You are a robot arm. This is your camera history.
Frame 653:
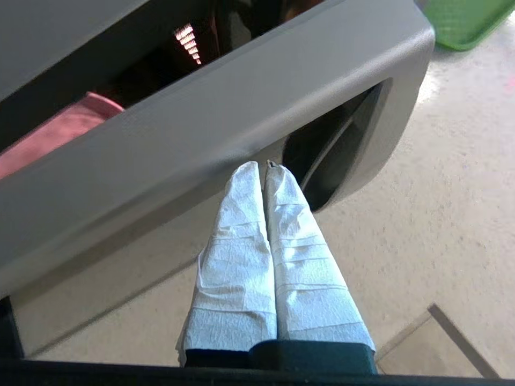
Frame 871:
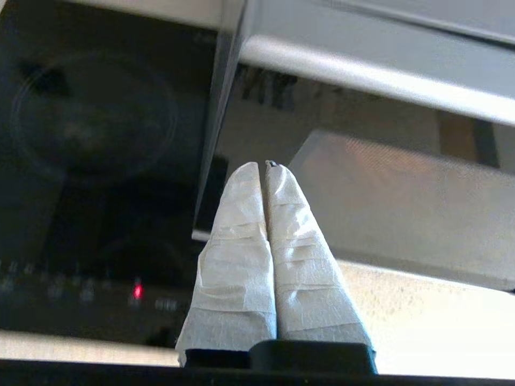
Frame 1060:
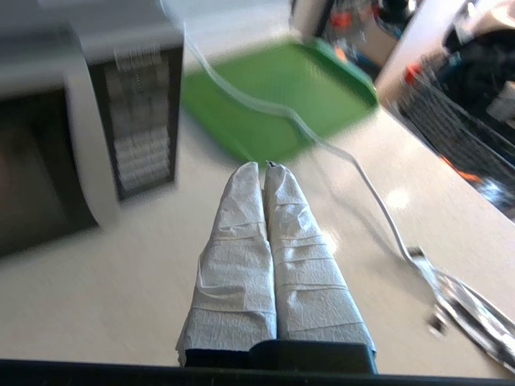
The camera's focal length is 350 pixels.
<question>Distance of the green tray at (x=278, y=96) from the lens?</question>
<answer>Maybe 79.8 centimeters.</answer>
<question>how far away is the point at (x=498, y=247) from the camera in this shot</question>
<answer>65.3 centimeters.</answer>
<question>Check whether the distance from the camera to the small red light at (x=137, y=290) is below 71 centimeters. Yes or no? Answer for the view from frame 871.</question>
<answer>Yes</answer>
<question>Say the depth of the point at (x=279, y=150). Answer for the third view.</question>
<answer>70.1 centimeters from the camera.</answer>
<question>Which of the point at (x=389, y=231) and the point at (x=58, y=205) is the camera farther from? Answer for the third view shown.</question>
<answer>The point at (x=389, y=231) is more distant.</answer>
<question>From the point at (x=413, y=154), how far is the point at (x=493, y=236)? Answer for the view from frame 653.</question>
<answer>Straight line: 12.6 centimeters.</answer>
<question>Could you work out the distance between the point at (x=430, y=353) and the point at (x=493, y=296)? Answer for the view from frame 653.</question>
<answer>Close to 9.5 centimeters.</answer>
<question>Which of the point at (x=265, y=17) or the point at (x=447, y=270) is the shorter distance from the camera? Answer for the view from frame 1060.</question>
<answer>The point at (x=447, y=270), I think.</answer>
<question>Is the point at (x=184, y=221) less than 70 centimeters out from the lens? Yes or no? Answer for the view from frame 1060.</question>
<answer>Yes</answer>
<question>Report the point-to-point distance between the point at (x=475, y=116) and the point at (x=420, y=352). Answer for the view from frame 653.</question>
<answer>Close to 28.4 centimeters.</answer>
